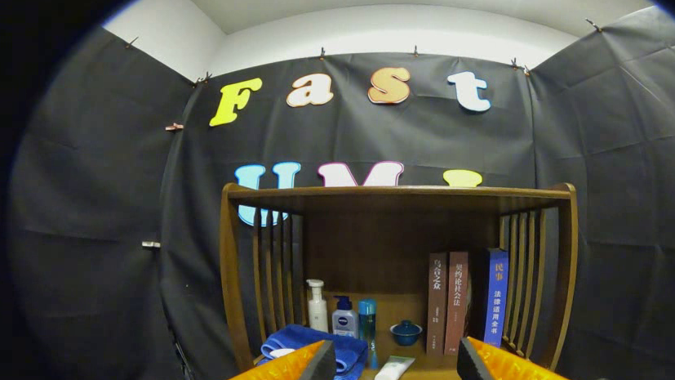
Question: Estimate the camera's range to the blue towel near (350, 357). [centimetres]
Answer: 37.4 centimetres

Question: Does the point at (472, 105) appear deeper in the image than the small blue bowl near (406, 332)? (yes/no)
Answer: Yes

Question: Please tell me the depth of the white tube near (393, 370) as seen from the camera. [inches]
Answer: 14.3 inches

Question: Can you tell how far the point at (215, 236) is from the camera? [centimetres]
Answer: 113.1 centimetres

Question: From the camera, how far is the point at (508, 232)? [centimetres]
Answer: 57.2 centimetres

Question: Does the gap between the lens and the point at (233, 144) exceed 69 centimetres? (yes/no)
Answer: Yes

